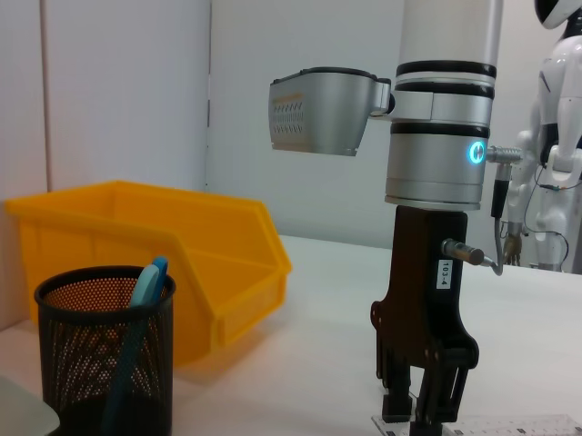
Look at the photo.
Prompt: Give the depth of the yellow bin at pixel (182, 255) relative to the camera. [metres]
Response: 0.409

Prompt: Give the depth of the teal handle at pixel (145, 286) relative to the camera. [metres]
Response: 0.329

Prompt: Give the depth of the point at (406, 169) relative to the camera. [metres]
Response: 0.309

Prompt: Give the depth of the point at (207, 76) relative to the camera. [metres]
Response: 0.877

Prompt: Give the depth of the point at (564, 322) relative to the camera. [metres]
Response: 0.586

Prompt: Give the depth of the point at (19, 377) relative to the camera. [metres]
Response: 0.429

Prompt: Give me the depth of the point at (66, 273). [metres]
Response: 0.361

